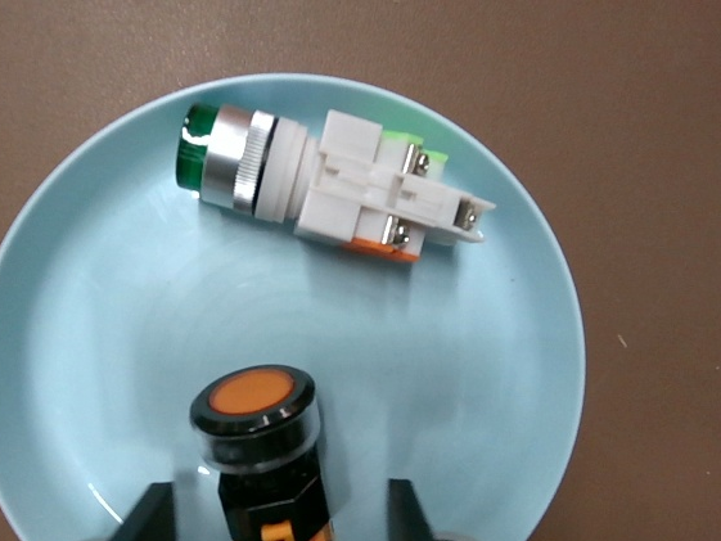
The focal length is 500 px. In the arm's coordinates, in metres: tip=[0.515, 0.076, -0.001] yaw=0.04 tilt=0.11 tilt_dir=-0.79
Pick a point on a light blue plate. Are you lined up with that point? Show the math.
Light blue plate: pixel (127, 294)
Spot straight below the gripper: (282, 502)
Offset right in the picture ≈ -0.046 m
Offset up in the picture ≈ 0.069 m
Picture right, in the arm's axes = (cos(yaw), sin(yaw)) = (cos(0.04), sin(0.04)) = (0.999, 0.040)
Picture up, in the arm's axes = (-sin(yaw), cos(yaw)) = (-0.040, 0.999)
Move = offset right × picture right + offset up × picture up = -0.046 × (0.999, 0.040) + 0.069 × (-0.040, 0.999) = (-0.049, 0.067) m
New position = tip + move = (0.515, 0.076) + (-0.049, 0.067) = (0.466, 0.143) m
Distance to move = √((-0.049)² + 0.067²) = 0.083 m
Lined up (within 0.02 m)? 0.083 ≥ 0.02, so no
